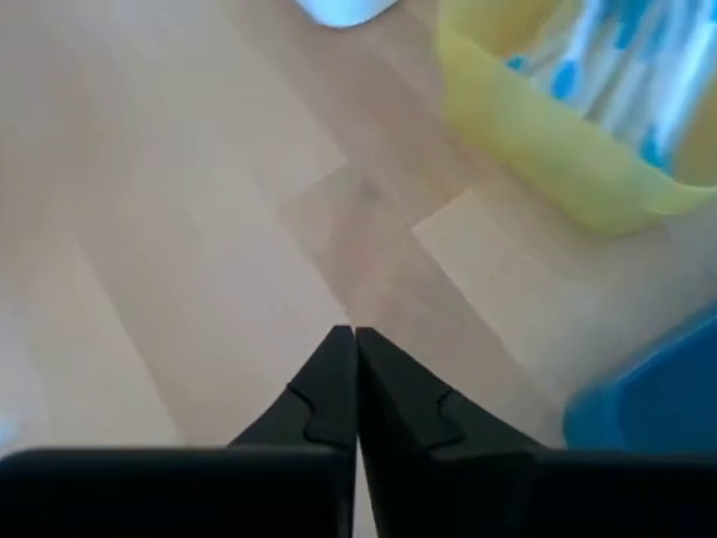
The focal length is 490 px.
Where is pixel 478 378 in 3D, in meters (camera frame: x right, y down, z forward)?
(0.051, 0.048, 0.216)

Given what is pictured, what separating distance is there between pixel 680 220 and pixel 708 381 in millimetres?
73

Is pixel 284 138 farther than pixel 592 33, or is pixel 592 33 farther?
pixel 284 138

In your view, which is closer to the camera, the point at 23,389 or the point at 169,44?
the point at 23,389

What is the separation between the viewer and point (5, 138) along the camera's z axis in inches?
10.25

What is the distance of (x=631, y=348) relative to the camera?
0.219 meters

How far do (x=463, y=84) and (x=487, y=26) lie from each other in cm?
4.0

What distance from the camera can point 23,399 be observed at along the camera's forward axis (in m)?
0.215

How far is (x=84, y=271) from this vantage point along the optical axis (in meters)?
0.235

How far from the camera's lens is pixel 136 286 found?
0.760 feet

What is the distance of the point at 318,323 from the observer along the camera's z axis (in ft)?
0.737

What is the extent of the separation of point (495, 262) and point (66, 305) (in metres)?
0.210

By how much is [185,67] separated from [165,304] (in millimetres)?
141

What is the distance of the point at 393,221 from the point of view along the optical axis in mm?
240

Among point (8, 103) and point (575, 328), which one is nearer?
point (575, 328)

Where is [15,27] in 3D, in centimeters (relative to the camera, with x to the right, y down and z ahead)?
(-21.8, -15.4, 28.6)

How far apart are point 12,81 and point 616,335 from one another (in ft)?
1.166

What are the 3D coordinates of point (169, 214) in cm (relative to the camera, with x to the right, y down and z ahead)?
(-9.8, -2.8, 24.4)

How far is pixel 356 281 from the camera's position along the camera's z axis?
0.231 metres

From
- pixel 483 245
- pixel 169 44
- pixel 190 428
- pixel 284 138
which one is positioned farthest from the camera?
pixel 169 44

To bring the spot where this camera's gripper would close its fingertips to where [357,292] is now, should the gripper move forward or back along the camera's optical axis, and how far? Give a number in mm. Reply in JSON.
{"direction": "forward", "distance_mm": 120}

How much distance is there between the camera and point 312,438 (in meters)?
0.060

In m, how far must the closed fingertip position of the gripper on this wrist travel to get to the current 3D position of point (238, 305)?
0.131

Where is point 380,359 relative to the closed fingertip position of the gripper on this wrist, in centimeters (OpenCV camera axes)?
(0.4, -0.2, -2.2)

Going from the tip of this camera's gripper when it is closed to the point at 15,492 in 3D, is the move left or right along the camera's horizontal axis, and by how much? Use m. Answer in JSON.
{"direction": "left", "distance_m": 0.024}

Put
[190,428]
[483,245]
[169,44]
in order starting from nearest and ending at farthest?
[190,428] < [483,245] < [169,44]

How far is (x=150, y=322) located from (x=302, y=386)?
178 millimetres
